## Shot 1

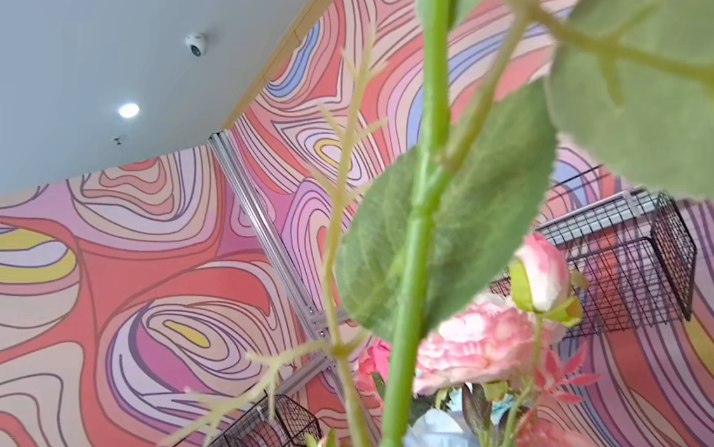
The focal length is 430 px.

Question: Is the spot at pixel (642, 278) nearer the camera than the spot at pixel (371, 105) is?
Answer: Yes.

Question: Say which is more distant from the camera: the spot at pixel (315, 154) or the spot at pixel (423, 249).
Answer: The spot at pixel (315, 154).

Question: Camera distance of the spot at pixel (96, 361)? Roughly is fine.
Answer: 79 cm.

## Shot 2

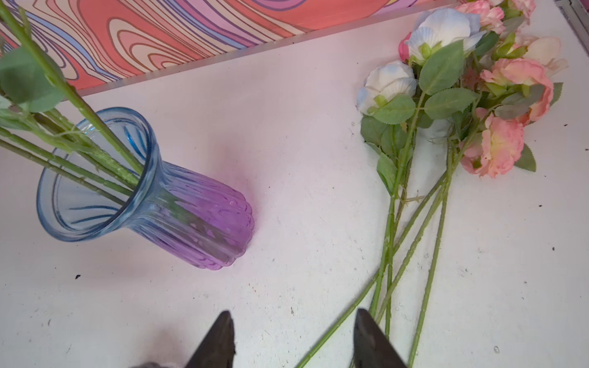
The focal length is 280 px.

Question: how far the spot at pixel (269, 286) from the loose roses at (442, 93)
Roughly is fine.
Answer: 31 cm.

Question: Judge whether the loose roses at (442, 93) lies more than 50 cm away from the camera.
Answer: No.

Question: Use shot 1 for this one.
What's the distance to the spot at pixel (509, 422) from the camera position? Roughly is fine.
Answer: 20 cm.

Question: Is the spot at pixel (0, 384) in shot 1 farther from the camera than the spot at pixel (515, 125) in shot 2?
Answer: Yes.

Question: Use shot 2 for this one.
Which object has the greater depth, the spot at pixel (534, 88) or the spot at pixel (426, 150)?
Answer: The spot at pixel (426, 150).

